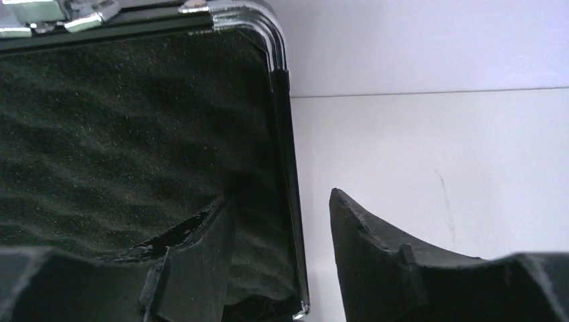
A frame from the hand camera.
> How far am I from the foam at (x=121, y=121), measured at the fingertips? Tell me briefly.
Distance from the fingertips to the foam at (x=121, y=121): 81 millimetres.
